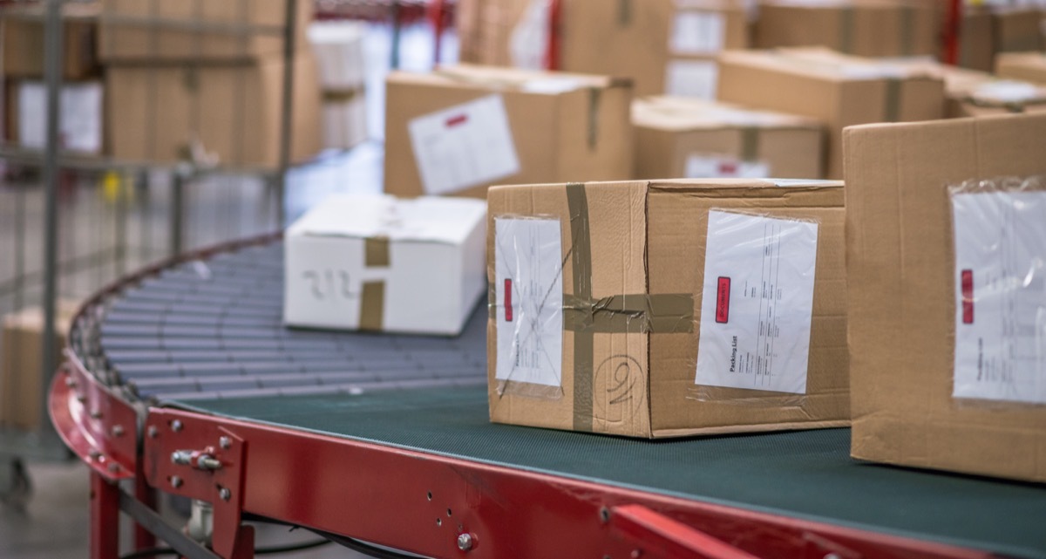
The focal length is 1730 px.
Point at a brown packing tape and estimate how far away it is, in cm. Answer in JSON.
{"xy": [607, 309], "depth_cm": 210.2}
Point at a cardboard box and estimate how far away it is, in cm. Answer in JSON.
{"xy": [669, 308], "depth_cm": 207.1}
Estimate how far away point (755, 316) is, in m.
2.068
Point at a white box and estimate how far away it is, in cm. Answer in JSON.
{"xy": [386, 264], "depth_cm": 280.8}
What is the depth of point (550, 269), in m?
2.144
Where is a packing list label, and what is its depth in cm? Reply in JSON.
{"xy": [757, 303], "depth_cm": 206.4}
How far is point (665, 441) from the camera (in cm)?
207.8
